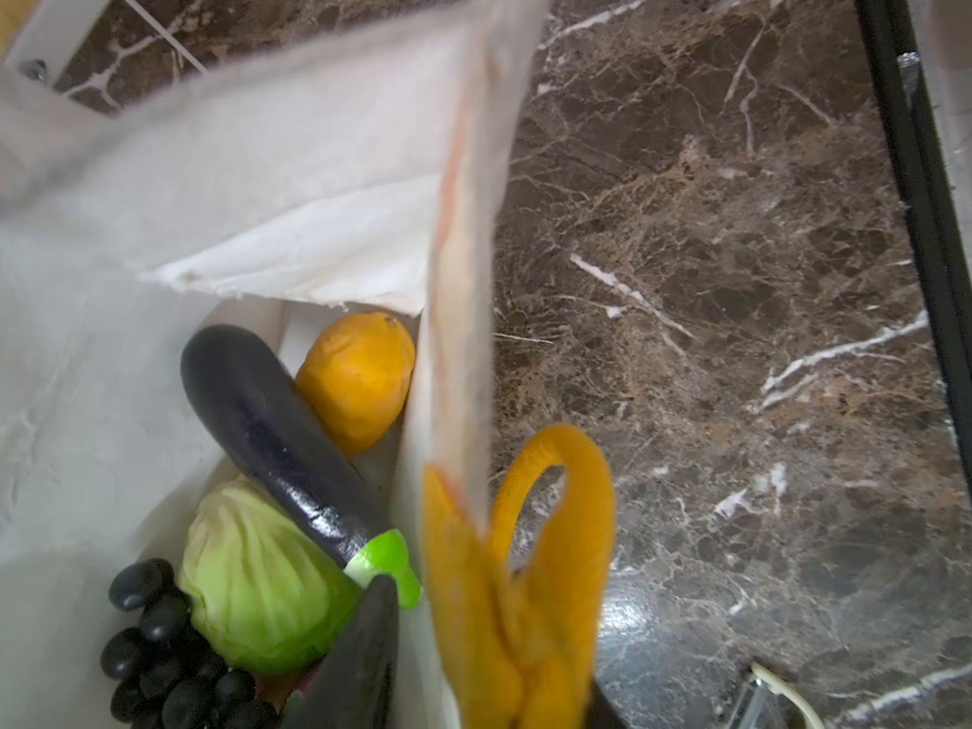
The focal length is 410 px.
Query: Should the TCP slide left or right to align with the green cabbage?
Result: left
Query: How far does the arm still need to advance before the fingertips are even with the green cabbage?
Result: 3.0 cm
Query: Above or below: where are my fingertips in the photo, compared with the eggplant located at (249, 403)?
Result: below
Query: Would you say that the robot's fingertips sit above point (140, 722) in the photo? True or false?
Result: true
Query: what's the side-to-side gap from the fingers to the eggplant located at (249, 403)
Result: left: 6.5 cm
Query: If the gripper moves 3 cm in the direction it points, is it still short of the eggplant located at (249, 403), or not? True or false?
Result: true
